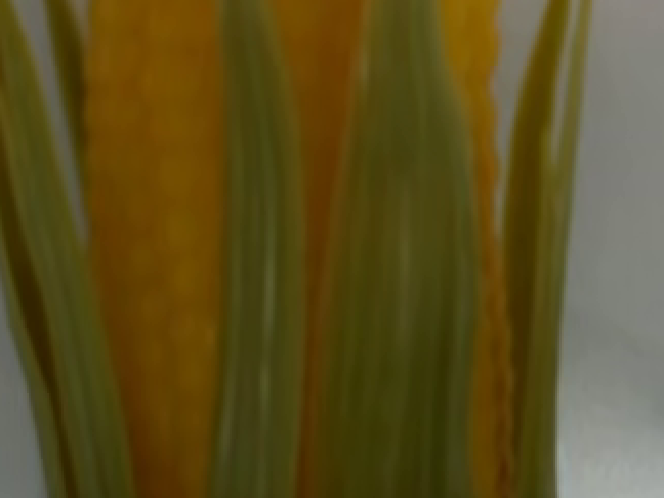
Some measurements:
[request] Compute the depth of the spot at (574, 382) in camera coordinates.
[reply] roughly 0.143 m
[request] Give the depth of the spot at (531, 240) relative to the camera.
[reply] roughly 0.140 m
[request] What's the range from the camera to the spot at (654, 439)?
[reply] roughly 0.144 m
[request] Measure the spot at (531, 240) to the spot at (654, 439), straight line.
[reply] roughly 0.028 m
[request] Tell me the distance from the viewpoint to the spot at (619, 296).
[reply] roughly 0.142 m
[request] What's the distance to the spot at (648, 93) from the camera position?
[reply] roughly 0.140 m
